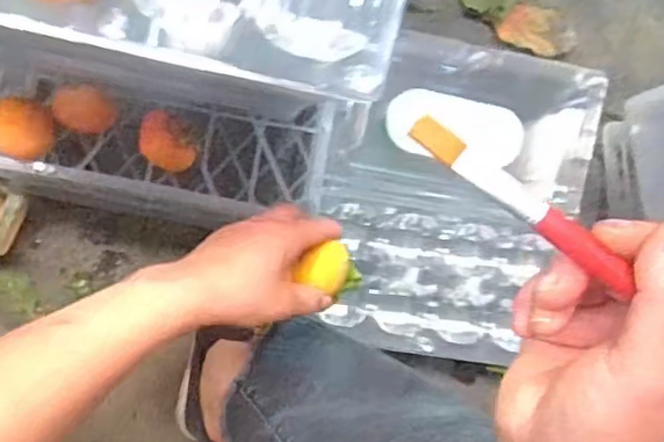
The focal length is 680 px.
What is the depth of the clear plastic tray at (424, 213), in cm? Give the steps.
Edge pixels: (486, 47), (420, 355)
Real size ≈ 30.4 cm
Size in pixels = √((486 - 420)² + (355 - 47)²) = 315 px
Depth = focal length · real size / size in pixels = 680 · 30.4 / 315 = 65.6 cm
